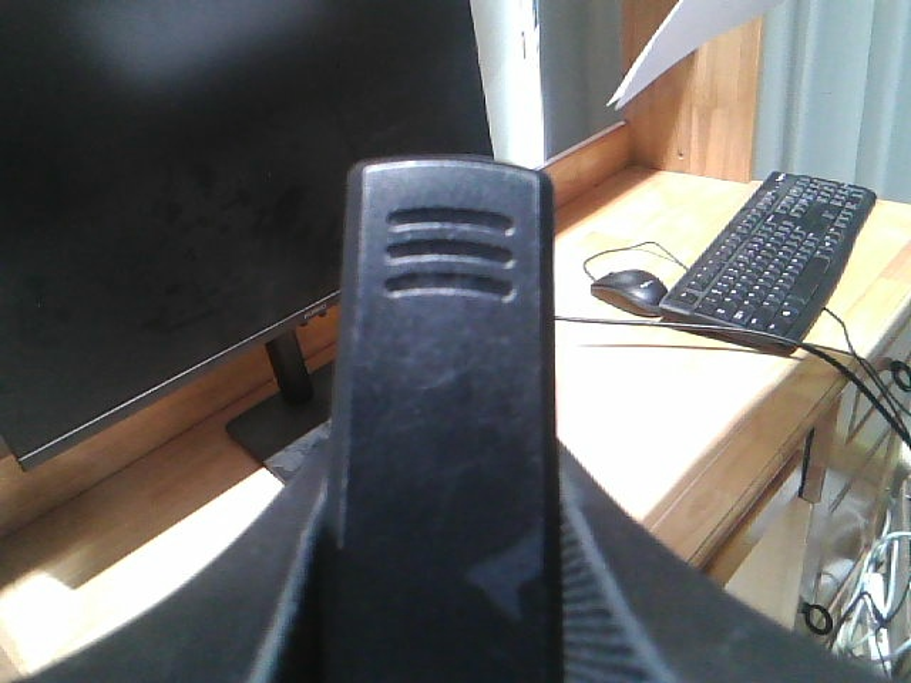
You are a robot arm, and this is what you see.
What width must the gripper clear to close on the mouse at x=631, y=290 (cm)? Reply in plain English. The physical width of the mouse at x=631, y=290 comes out to 5.5 centimeters.
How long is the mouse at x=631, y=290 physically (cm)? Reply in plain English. From one end to the other, the mouse at x=631, y=290 is roughly 8.4 centimeters.
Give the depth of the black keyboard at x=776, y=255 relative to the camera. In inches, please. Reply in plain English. The camera sees the black keyboard at x=776, y=255 at a depth of 34.4 inches.
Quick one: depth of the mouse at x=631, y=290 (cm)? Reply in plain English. The camera is separated from the mouse at x=631, y=290 by 85.3 centimeters.
